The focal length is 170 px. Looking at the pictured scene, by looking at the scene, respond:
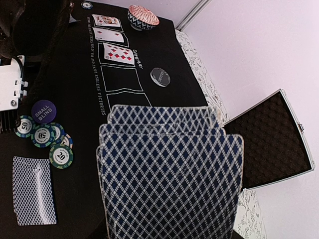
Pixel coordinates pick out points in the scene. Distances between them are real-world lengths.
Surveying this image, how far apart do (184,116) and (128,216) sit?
4.6 cm

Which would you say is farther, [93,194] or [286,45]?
[286,45]

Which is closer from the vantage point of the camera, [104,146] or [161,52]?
[104,146]

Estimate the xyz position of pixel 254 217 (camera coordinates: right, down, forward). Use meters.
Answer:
(0.310, 0.326, 0.436)

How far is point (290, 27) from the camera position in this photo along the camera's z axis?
375mm

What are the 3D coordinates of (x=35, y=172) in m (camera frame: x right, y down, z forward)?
(-0.188, 0.080, 0.198)

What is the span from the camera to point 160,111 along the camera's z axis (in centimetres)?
7.3

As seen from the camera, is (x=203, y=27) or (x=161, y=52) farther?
(x=203, y=27)

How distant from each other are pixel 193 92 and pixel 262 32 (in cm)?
33.2

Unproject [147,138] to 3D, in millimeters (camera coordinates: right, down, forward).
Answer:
(-5, 7, 62)

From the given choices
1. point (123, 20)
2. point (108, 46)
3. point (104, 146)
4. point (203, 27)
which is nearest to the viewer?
point (104, 146)

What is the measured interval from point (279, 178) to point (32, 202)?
50.5 centimetres

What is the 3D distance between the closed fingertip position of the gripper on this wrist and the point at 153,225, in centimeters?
3.7

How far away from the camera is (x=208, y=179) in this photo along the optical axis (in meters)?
0.062

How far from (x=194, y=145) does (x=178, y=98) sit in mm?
405

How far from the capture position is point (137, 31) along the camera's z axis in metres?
0.509

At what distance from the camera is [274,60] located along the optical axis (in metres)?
0.439

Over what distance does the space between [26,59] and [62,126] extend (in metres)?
0.129

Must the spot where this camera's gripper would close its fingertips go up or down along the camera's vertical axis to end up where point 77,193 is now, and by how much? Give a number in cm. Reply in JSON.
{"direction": "down", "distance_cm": 6.3}

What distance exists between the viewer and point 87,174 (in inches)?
9.72

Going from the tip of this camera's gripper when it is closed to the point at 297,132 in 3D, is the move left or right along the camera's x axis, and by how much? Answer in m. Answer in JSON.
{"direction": "right", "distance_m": 0.306}

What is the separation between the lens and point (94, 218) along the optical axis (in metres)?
0.217

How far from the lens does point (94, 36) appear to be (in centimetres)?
38.6

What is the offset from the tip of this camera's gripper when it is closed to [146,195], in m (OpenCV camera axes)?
(-0.007, -0.023, -0.034)

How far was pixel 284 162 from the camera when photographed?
1.066 ft

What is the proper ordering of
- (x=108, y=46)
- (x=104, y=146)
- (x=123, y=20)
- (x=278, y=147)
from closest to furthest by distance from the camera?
(x=104, y=146), (x=278, y=147), (x=108, y=46), (x=123, y=20)

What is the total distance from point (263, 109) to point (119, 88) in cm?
34.9
